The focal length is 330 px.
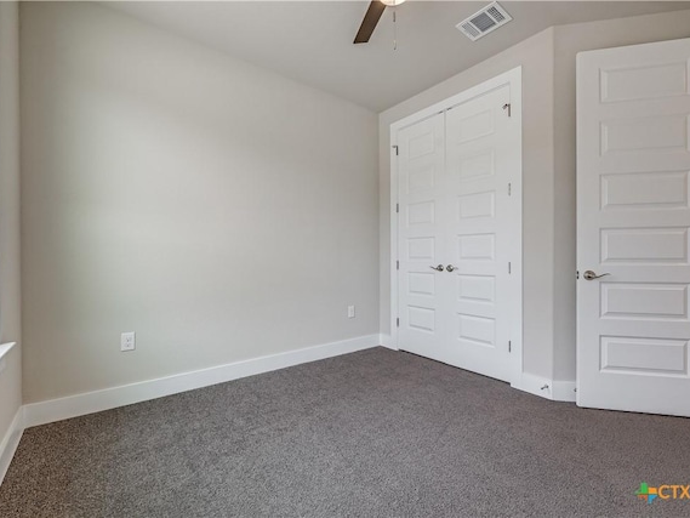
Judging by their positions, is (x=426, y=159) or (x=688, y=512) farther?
(x=426, y=159)

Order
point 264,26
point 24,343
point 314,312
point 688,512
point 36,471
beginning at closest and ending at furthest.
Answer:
1. point 688,512
2. point 36,471
3. point 24,343
4. point 264,26
5. point 314,312

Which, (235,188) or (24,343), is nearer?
(24,343)

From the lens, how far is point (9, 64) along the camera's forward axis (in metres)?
1.83

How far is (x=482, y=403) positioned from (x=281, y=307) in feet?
6.02

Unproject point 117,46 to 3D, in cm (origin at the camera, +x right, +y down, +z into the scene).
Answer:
(-158, -147, 232)

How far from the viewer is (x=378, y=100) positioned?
11.6 ft

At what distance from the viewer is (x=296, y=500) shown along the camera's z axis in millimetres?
1404

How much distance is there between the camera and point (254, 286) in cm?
293

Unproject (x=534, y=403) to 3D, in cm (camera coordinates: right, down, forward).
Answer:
(133, 102, 230)

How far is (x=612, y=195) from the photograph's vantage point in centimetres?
219

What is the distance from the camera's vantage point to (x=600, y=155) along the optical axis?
2.22 metres

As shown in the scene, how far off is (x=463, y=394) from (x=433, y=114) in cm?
257

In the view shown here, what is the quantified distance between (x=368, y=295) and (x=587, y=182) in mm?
2274

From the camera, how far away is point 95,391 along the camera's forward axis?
88.1 inches

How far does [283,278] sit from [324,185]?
105cm

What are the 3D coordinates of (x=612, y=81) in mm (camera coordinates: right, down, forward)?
(1820, -1201, 2208)

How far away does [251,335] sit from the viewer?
2.91 meters

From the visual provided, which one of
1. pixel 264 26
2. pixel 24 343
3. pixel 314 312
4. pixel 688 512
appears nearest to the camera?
pixel 688 512

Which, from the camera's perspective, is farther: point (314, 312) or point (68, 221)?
point (314, 312)

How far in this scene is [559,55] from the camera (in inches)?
93.2

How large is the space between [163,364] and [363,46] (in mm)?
2904

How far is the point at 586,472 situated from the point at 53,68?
12.3 feet
